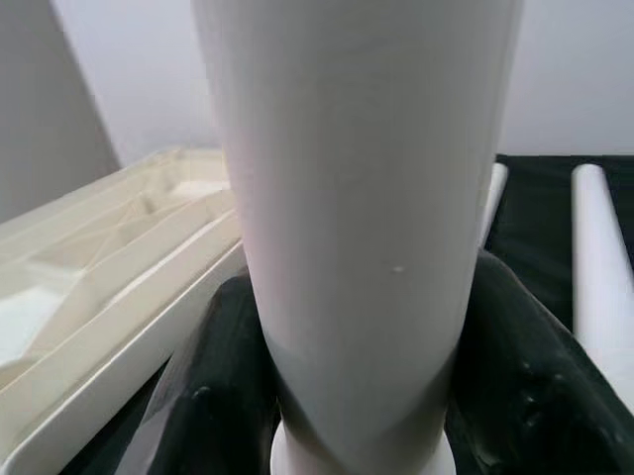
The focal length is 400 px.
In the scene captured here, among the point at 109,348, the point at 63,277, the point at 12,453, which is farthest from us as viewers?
the point at 63,277

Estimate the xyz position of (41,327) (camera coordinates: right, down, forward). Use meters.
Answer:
(-0.219, 0.075, 0.314)

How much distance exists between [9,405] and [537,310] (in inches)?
11.17

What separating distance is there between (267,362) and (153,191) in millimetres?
563

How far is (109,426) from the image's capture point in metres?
0.240

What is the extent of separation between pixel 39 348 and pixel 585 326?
1.244 ft

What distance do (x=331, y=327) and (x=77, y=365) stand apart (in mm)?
282

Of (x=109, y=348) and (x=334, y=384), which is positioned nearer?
(x=334, y=384)

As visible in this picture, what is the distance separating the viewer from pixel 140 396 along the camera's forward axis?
25.9 cm

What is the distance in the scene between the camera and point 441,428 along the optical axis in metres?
0.074

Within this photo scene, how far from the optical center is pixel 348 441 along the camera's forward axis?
0.064 meters

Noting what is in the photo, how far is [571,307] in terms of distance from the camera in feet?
1.008

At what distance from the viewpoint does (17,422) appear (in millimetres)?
221

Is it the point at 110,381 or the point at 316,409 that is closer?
the point at 316,409

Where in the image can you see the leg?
(356, 199)

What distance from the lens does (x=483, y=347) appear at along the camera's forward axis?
0.198 feet

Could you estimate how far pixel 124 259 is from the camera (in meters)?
0.386

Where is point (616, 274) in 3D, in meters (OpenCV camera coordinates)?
(0.228, 0.032, 0.306)
